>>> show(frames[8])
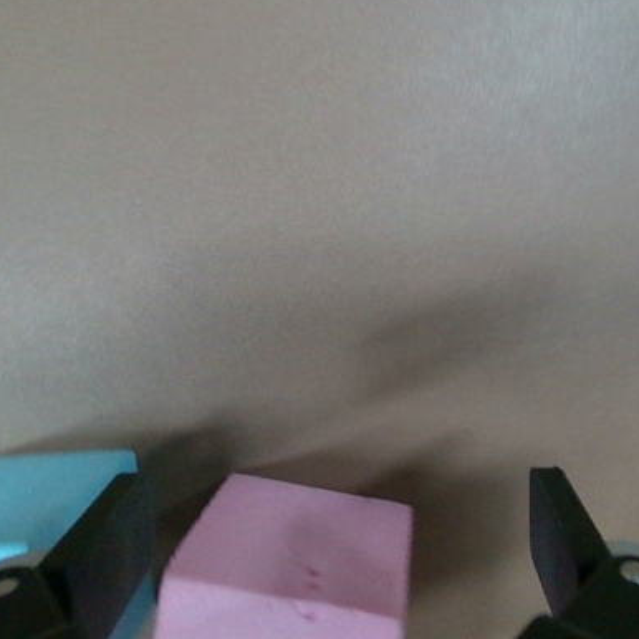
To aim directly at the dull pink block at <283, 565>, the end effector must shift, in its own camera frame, down.
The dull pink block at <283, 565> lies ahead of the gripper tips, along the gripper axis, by 9 mm.
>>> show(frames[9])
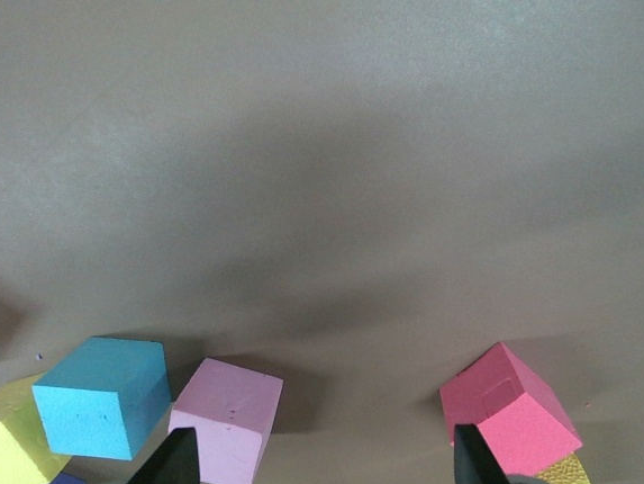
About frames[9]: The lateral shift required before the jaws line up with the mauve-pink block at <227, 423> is 72 mm left.
